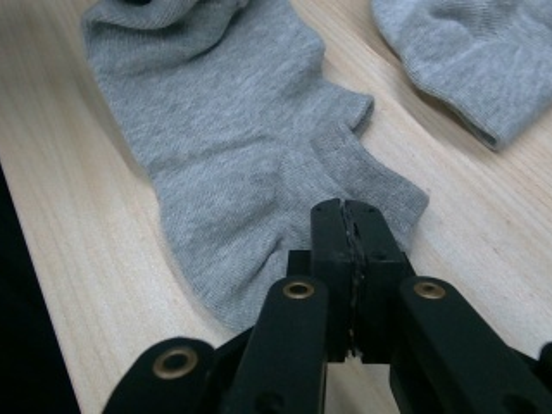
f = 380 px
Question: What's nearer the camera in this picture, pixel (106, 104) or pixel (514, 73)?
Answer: Pixel (514, 73)

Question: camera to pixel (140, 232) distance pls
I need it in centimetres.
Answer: Roughly 13.0 cm

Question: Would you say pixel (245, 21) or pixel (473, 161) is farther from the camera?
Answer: Pixel (245, 21)

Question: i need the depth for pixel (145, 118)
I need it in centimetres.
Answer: Roughly 14.1 cm

